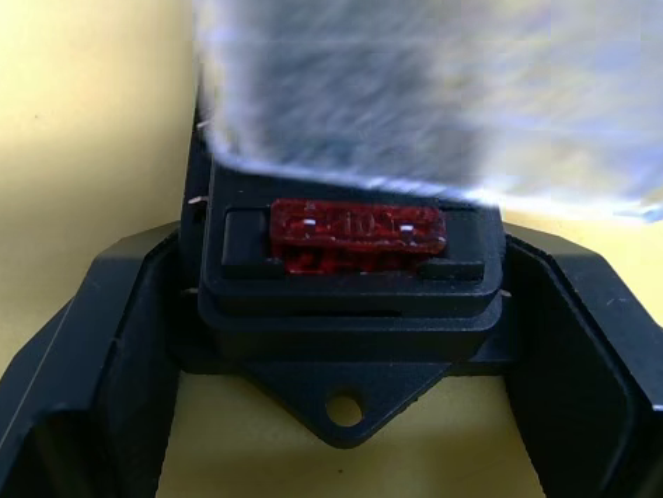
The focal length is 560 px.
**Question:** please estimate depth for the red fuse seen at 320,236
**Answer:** 7 centimetres.

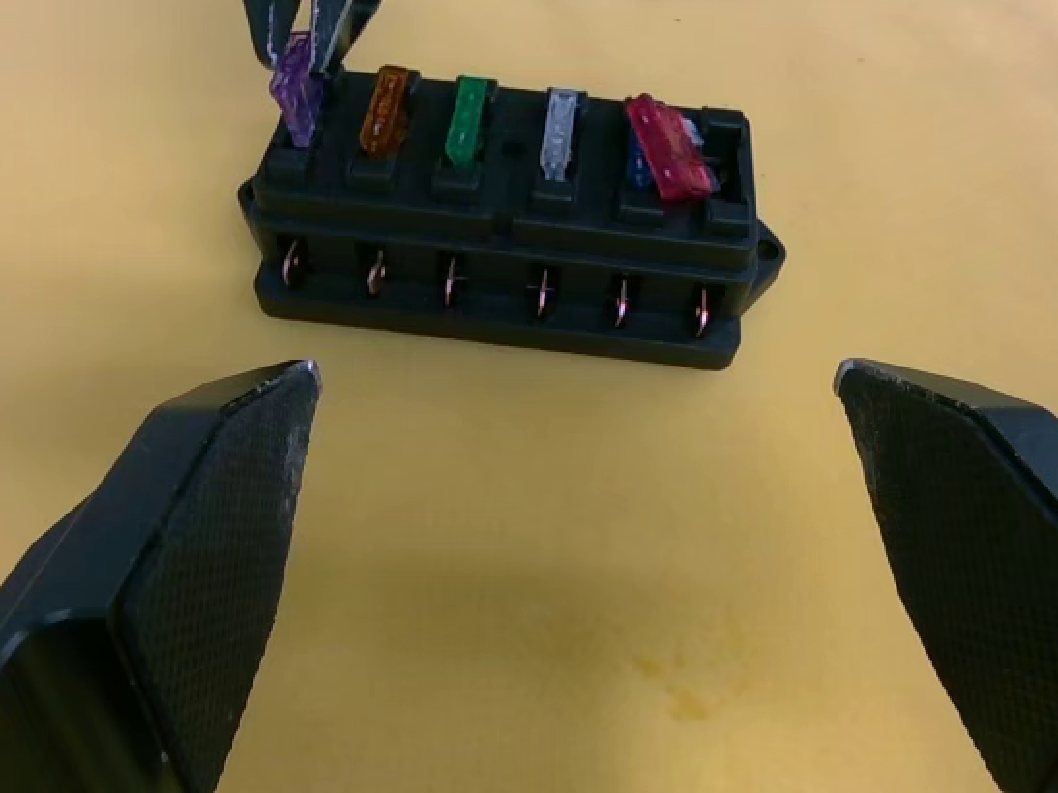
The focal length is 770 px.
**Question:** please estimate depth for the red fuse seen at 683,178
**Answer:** 14 centimetres.

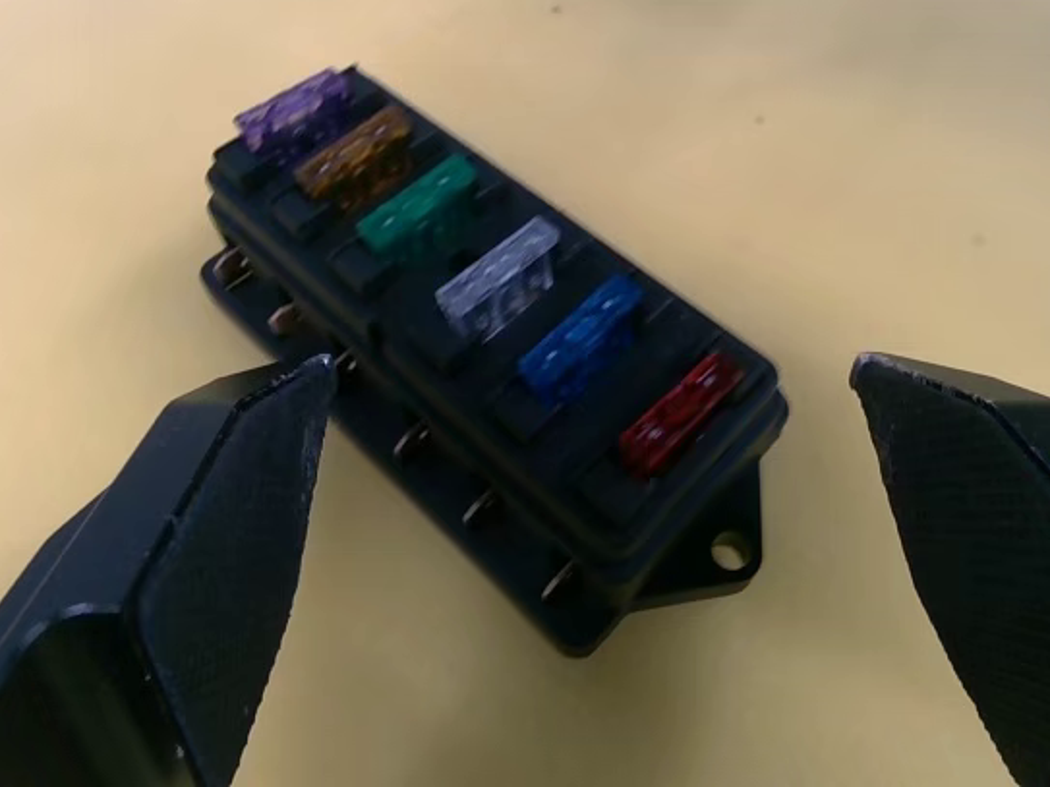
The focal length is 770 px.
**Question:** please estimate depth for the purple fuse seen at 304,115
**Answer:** 15 centimetres.

